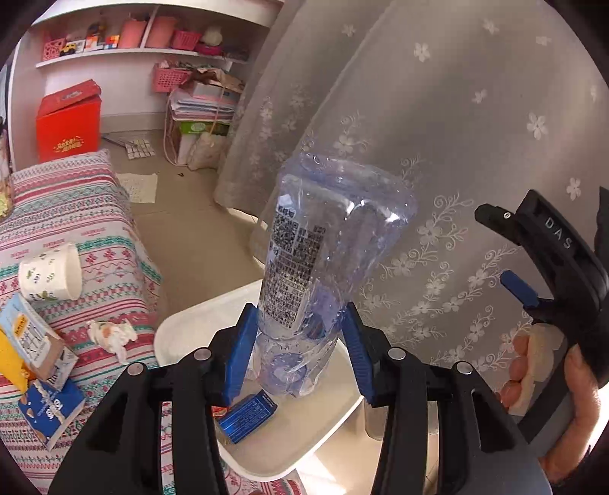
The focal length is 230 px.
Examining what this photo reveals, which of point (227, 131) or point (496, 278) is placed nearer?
point (496, 278)

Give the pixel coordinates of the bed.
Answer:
(95, 213)

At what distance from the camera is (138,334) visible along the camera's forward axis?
0.202 m

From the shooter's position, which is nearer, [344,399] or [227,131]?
[344,399]

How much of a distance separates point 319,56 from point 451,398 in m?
0.635

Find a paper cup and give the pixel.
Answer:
(51, 276)

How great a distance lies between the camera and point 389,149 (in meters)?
0.399

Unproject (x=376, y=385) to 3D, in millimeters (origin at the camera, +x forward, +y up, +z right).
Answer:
(67, -45, 26)

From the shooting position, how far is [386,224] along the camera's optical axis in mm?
75

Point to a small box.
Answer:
(247,417)

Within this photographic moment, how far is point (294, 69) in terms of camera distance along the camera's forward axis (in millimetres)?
454

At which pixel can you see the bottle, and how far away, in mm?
(305, 274), 88 mm

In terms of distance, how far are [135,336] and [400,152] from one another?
0.503 meters

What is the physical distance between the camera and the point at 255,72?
0.553m

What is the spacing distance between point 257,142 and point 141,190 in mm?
447

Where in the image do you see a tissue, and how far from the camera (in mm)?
(112,335), 166 mm

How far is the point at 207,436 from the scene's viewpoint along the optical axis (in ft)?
0.141

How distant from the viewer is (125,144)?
2.451ft

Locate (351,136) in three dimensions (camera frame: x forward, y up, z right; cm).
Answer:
(39.8, 21.8, 9.7)

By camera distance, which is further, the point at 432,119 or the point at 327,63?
the point at 327,63

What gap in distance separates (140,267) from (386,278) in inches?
16.01

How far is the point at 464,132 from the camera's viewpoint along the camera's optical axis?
26.9 centimetres

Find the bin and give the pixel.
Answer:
[179,335]
